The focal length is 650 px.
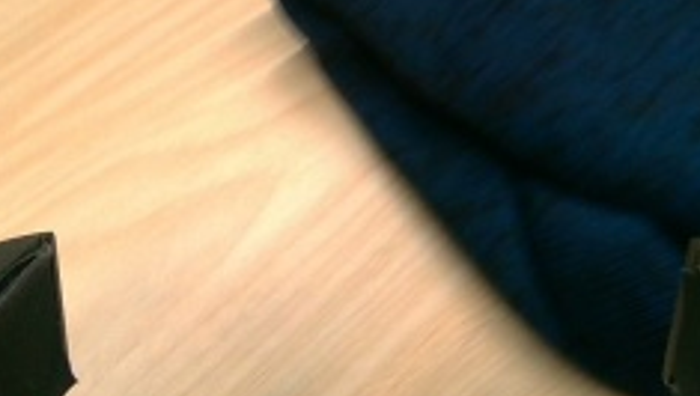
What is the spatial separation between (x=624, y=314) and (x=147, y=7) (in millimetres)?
148

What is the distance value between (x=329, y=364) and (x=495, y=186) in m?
0.053

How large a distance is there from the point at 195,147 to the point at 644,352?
110mm

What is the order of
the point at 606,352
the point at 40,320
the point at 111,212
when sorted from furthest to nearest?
the point at 111,212
the point at 606,352
the point at 40,320

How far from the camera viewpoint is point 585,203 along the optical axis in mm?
137

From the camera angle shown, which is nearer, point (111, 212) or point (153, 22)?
point (111, 212)

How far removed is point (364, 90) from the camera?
162mm

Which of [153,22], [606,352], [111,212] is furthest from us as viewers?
[153,22]

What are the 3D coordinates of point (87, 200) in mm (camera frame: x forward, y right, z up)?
(153, -64, -1)

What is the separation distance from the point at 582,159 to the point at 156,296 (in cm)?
9.6

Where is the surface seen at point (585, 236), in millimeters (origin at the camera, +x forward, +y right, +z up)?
(134, 47, -8)

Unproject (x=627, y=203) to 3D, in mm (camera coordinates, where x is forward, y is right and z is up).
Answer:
(133, 55, -1)

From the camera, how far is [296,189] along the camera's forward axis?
0.516 feet

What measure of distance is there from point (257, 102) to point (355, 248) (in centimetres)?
4.9

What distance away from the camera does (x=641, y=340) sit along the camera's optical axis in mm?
122

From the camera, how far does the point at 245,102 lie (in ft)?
0.557

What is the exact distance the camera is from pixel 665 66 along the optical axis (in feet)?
0.463

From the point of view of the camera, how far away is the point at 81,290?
142mm

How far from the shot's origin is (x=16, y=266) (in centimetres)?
7.9

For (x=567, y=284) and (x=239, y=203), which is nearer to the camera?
(x=567, y=284)

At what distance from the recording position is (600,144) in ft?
0.444

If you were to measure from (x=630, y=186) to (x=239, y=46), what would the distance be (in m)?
0.106
